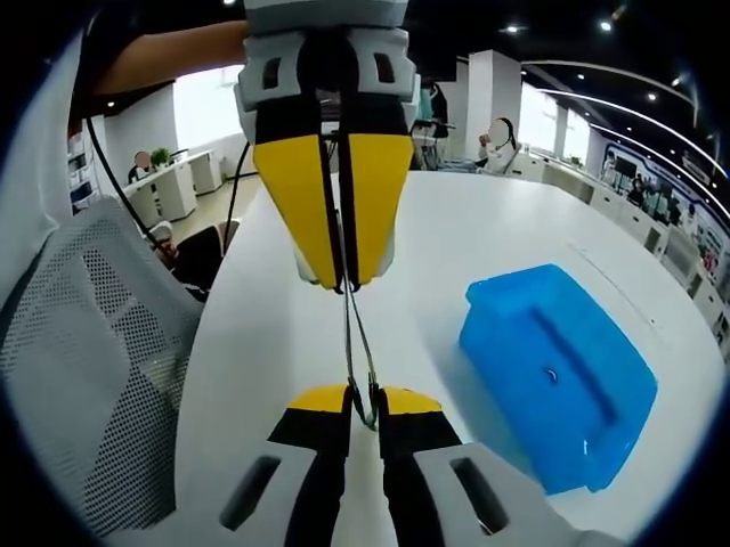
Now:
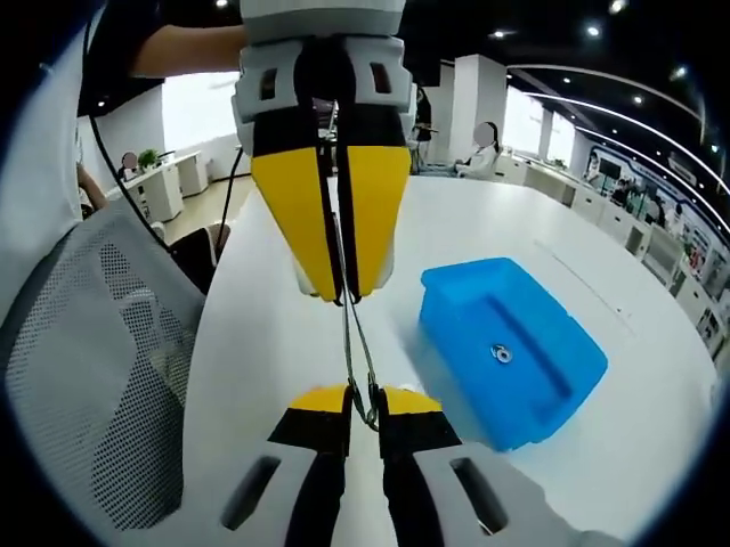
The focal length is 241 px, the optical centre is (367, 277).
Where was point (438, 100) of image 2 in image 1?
[454, 97]
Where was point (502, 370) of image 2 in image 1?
[550, 397]
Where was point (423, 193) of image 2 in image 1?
[442, 189]
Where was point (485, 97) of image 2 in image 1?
[500, 93]
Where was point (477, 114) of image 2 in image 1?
[492, 110]
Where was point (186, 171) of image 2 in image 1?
[199, 169]
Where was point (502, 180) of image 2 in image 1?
[521, 178]
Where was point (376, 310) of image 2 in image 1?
[407, 326]
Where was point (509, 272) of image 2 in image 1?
[556, 281]
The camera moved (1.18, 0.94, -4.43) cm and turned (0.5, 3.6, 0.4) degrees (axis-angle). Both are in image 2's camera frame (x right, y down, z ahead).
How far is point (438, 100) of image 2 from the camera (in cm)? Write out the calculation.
Same point in image 1: (454, 97)
Lens distortion: too large to triangulate
Depth ~ 337.2 cm
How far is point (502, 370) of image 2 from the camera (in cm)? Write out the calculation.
Same point in image 1: (550, 397)
Lens distortion: too large to triangulate
Depth ~ 18.0 cm
